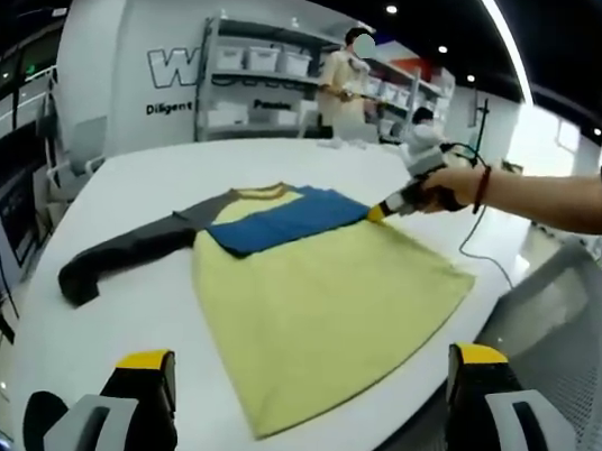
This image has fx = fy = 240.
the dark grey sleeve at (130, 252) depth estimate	269 millimeters
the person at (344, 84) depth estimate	1581 millimeters
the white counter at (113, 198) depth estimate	429 millimeters
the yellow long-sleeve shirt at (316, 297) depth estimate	254 millimeters
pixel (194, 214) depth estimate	387 millimeters
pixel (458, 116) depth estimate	4288 millimeters
